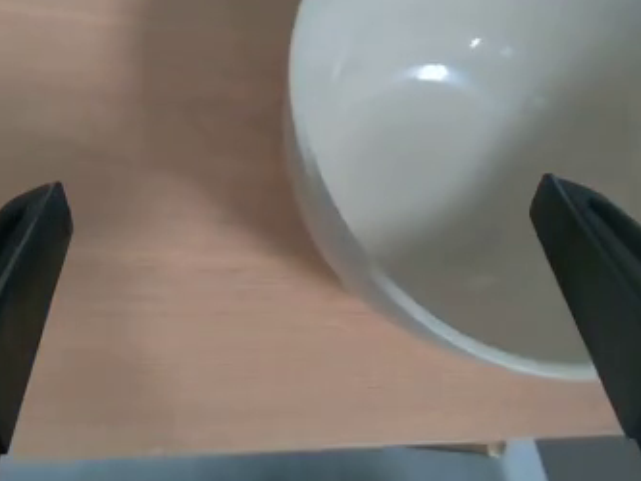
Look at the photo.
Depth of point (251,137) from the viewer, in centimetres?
approx. 23.6 centimetres
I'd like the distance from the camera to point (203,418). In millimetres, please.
approx. 204 millimetres
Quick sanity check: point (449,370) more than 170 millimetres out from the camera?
yep
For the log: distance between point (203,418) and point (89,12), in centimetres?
approx. 15.4 centimetres
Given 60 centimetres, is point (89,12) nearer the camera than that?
yep
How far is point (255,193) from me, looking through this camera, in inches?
approx. 9.1 inches
